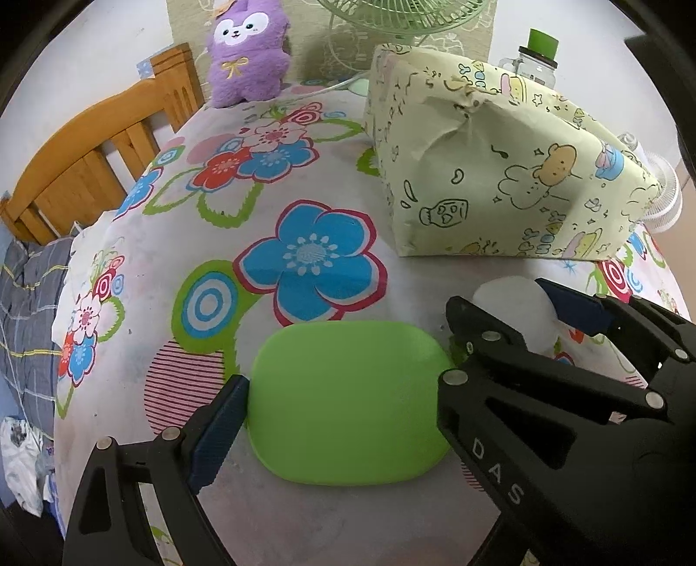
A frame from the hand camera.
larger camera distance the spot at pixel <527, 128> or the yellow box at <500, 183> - The yellow box at <500, 183>.
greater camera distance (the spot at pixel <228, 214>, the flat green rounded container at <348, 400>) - The spot at pixel <228, 214>.
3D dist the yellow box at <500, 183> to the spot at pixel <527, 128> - 0.03 m.
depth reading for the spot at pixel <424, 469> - 0.09 m.
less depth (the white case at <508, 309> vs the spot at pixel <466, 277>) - The white case at <508, 309>.
